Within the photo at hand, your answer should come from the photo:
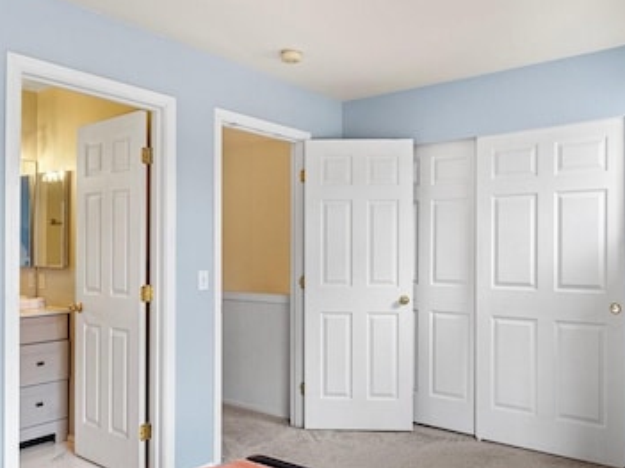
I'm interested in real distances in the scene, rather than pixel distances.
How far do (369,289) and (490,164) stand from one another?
1168 mm

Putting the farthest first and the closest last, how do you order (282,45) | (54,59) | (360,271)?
(360,271)
(282,45)
(54,59)

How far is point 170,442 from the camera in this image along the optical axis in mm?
3031

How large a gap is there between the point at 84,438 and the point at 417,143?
9.50ft

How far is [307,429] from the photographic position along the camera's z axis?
3.91 meters

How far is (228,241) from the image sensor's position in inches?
204

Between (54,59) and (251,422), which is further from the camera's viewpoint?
(251,422)

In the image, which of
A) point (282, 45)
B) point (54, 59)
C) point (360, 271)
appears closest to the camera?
point (54, 59)

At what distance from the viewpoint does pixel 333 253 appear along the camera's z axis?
394 centimetres

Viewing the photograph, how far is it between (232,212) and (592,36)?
10.7 feet

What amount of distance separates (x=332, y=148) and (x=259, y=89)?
66 cm

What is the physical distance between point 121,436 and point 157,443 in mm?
280

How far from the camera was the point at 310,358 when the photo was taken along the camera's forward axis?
156 inches

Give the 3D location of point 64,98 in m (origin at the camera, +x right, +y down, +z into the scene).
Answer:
(-1.74, -0.95, 4.14)

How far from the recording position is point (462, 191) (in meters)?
3.77

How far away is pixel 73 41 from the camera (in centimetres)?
270

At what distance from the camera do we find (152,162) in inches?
122

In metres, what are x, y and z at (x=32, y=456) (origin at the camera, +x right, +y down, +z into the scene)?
(-1.69, 1.36, 3.49)

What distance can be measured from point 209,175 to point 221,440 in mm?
1691

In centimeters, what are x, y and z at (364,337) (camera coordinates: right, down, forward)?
(37, 72, 388)

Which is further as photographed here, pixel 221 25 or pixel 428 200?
pixel 428 200

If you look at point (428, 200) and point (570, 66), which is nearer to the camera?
point (570, 66)

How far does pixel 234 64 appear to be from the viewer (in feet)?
11.3
